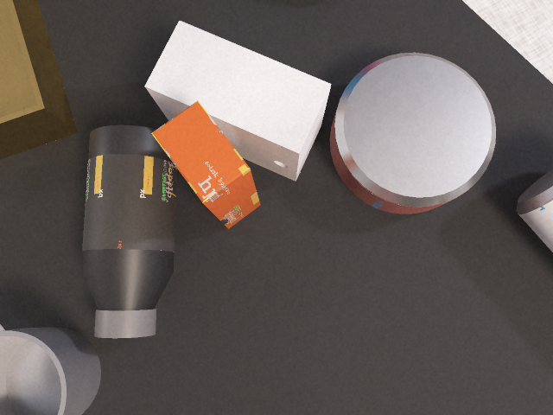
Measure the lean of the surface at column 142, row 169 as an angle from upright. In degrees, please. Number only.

62

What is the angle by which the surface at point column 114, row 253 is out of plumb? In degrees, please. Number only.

89

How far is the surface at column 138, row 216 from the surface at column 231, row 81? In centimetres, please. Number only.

8

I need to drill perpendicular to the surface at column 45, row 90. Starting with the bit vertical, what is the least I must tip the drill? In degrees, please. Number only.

90

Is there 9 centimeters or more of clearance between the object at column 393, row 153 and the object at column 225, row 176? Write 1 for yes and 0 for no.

0

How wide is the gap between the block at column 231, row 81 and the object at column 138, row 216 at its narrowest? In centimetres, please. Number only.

1

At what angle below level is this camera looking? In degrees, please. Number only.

81

